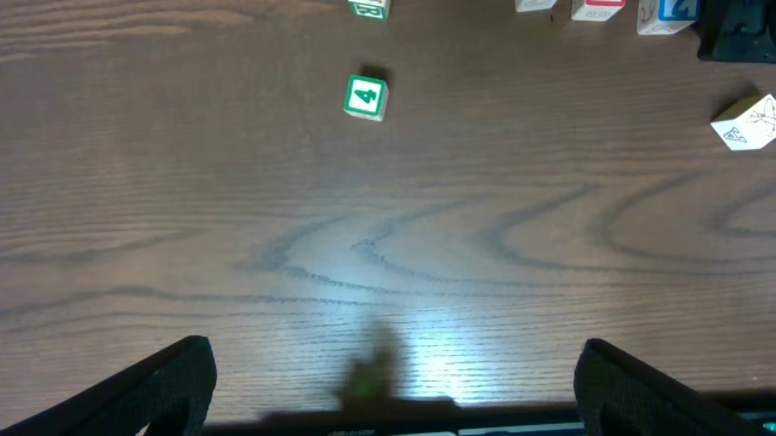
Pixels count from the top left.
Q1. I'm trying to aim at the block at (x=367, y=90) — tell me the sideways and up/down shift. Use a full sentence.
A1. The in-plane displacement between the gripper axis and the block at (x=367, y=90) amounts to 0.019 m to the left and 0.026 m up.

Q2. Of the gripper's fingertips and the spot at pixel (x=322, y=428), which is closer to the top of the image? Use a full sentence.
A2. The gripper's fingertips are closer to the top edge than the spot at pixel (x=322, y=428).

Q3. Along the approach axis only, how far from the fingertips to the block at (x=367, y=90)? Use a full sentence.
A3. In the gripper's forward direction, the gap from the tips to the block at (x=367, y=90) measures 0.259 m.

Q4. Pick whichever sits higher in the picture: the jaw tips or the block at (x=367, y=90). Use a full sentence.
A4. In the picture, the block at (x=367, y=90) appears higher than the jaw tips.

